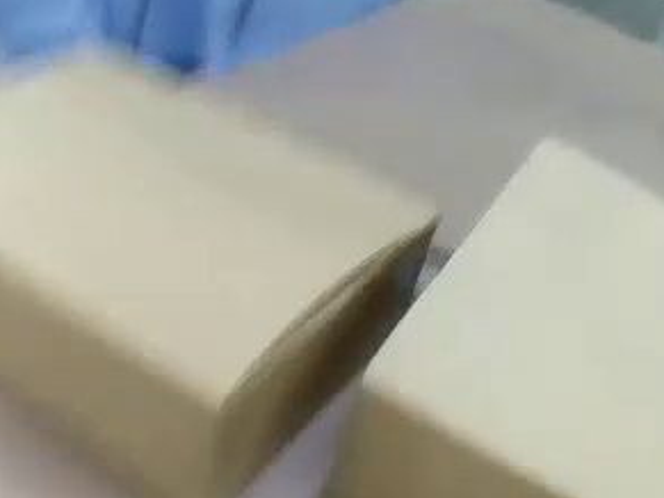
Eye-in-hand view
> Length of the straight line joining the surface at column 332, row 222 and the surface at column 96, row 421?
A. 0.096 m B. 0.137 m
B
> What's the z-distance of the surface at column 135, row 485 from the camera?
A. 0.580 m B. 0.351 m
B
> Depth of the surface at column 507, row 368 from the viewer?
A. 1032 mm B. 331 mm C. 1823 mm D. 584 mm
B
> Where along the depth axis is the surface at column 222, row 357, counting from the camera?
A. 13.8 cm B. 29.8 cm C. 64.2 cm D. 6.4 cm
B
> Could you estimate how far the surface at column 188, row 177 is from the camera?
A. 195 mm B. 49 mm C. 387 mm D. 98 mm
C
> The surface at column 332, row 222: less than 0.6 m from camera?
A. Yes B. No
A
